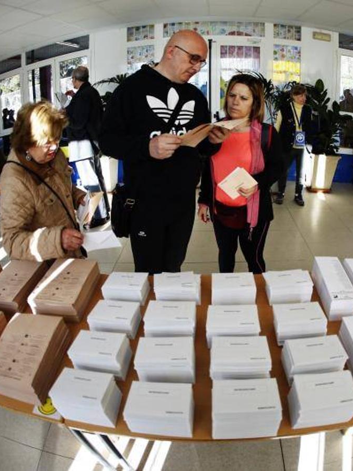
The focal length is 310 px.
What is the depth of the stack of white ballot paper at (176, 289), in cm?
147.9
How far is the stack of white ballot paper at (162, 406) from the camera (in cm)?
100.9
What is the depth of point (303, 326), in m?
1.304
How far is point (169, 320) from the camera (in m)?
1.279
